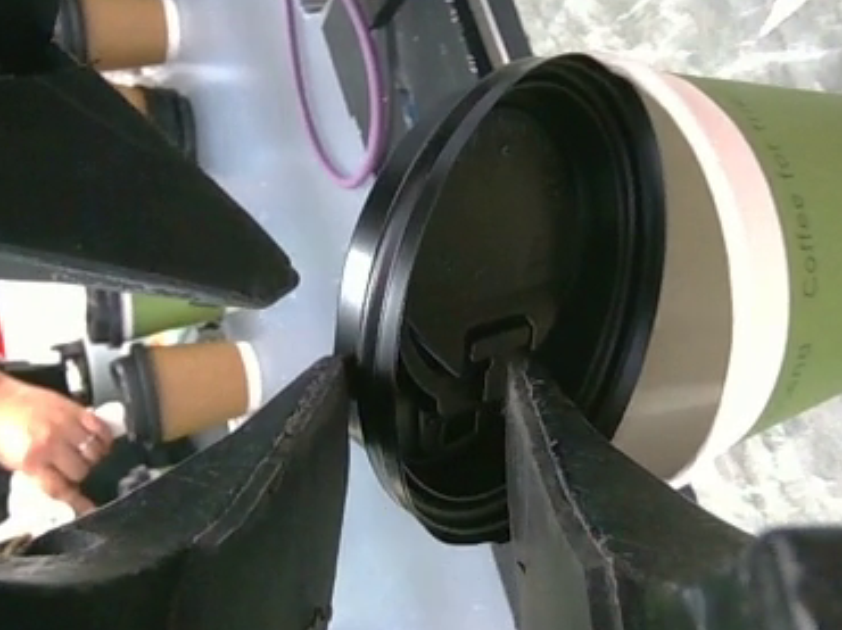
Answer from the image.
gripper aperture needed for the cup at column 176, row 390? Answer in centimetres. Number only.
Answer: 7.2
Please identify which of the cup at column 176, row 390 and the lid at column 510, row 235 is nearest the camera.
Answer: lid
